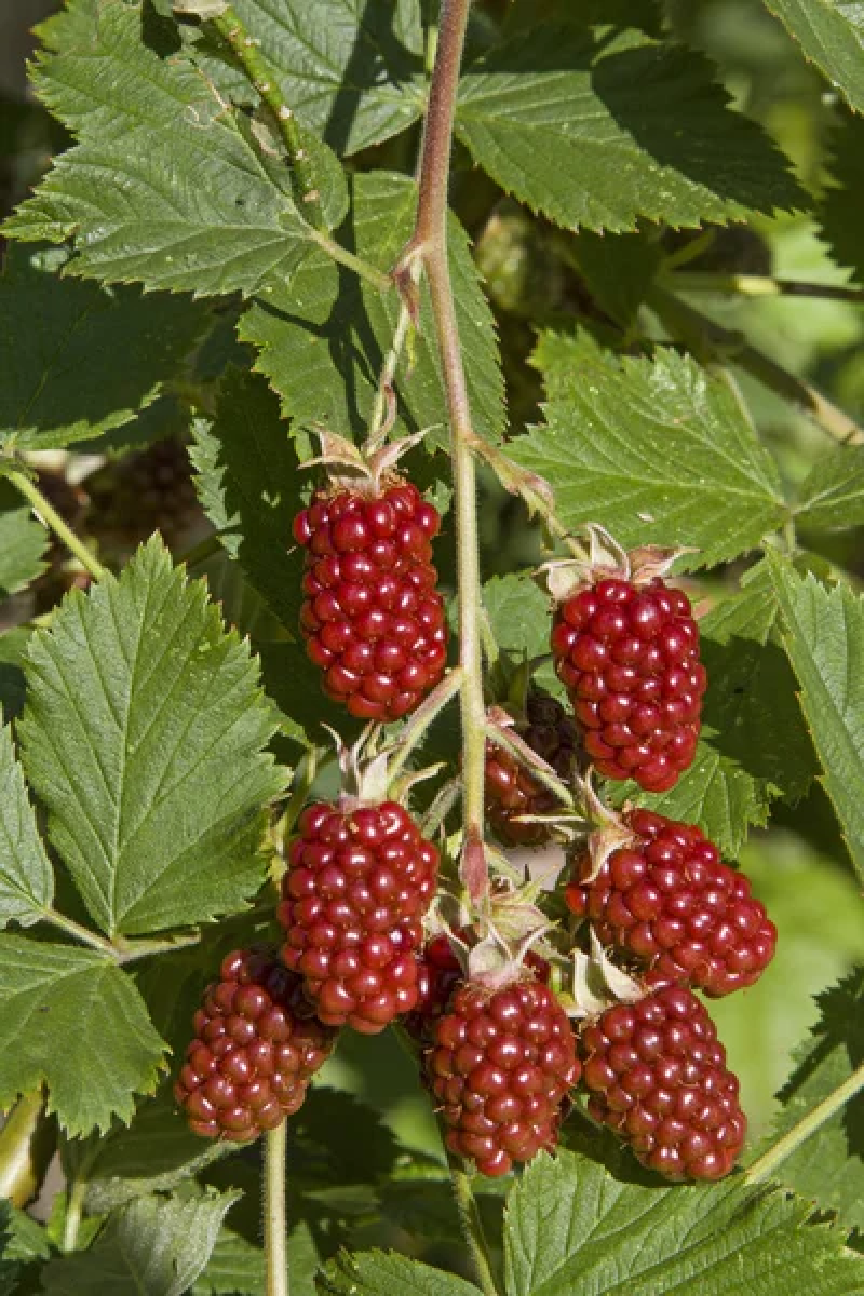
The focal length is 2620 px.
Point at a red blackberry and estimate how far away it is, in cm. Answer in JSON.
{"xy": [372, 597], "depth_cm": 33.9}
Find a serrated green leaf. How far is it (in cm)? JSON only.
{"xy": [150, 750], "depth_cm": 37.5}
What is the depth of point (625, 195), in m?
0.423
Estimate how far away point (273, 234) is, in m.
0.378
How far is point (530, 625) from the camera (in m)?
0.409
